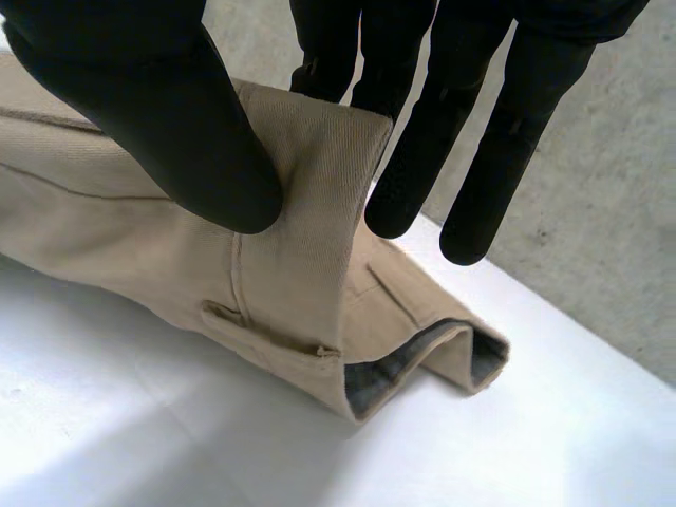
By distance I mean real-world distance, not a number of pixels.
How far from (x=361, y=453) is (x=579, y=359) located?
1.187 feet

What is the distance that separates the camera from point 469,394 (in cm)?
30.6

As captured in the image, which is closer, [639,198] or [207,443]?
[207,443]

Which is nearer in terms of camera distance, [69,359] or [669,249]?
[69,359]

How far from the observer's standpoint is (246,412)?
0.20 metres

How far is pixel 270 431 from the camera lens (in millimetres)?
202

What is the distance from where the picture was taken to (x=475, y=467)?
9.66 inches

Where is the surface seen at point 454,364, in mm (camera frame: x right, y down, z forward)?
(86, 82, 295)

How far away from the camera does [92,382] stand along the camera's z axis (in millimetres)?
179

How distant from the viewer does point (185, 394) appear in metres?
0.20

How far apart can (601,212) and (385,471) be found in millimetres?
500

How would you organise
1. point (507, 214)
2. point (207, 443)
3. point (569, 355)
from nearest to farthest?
point (207, 443), point (569, 355), point (507, 214)

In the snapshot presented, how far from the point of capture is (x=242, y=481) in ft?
0.57

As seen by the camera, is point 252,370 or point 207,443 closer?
point 207,443

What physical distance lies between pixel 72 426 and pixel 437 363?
0.23 metres

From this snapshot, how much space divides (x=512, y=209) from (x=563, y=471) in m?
0.40

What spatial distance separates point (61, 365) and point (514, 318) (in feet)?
1.47

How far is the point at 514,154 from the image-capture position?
0.399 feet

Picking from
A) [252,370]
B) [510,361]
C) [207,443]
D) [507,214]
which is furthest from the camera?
[507,214]

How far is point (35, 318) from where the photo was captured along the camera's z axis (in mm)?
192

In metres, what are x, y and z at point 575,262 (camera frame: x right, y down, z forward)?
(0.337, 0.017, 0.578)

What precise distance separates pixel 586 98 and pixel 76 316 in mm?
611

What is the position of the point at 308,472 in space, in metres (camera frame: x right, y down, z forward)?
(-0.012, 0.105, 0.195)
